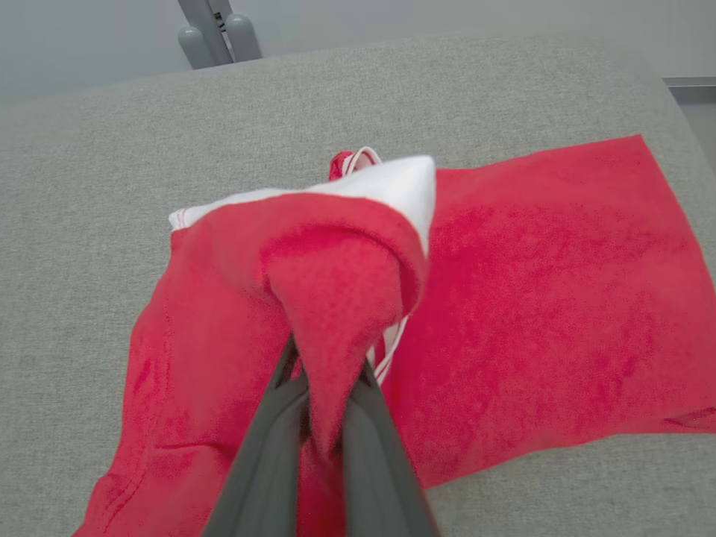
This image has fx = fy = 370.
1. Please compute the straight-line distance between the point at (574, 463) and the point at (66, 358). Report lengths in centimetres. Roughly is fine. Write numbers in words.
twenty-nine centimetres
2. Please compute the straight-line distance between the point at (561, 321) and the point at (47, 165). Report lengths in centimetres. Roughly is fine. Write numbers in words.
thirty-nine centimetres
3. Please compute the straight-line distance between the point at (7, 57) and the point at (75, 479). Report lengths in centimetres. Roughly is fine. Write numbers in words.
sixty-seven centimetres
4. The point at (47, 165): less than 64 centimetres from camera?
yes
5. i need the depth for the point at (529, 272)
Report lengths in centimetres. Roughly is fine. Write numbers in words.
twenty centimetres
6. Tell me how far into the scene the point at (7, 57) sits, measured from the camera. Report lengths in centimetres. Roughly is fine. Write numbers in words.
forty-nine centimetres
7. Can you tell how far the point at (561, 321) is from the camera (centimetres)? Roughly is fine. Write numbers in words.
nineteen centimetres
